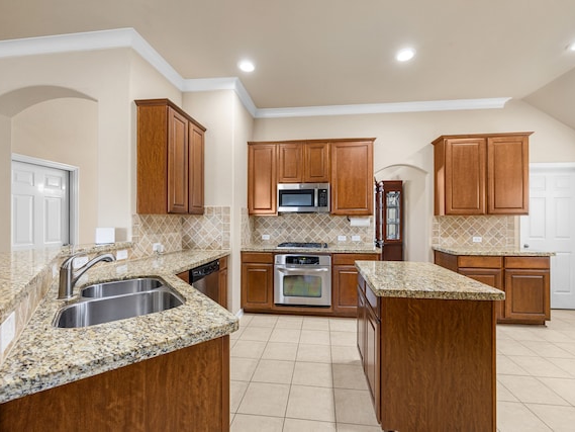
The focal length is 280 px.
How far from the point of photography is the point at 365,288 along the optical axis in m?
2.12

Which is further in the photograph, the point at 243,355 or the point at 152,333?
the point at 243,355

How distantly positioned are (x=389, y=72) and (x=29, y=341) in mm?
3719

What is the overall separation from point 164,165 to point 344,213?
2372 mm

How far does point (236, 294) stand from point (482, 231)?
354cm

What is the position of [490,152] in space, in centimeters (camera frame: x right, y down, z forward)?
(263, -83, 354)

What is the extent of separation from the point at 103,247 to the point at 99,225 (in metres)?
0.56

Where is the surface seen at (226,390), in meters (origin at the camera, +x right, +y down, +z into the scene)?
(-0.23, 0.65, 1.05)

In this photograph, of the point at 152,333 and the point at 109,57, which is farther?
the point at 109,57

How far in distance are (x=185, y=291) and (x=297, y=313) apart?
248cm

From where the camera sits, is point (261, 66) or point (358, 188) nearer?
point (261, 66)

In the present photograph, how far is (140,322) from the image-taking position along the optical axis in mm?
1058

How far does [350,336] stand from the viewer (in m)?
3.05

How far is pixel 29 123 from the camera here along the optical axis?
3534 mm

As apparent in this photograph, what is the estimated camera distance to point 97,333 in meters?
0.95

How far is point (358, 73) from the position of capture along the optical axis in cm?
327

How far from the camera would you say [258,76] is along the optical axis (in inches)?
133

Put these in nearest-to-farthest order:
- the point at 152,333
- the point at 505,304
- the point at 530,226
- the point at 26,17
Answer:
the point at 152,333 < the point at 26,17 < the point at 505,304 < the point at 530,226

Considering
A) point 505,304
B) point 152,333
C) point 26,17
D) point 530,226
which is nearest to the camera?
point 152,333

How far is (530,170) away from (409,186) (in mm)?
2028

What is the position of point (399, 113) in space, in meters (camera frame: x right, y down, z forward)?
(1.69, -1.53, 4.14)

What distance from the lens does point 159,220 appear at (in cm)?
306

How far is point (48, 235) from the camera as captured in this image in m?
3.80
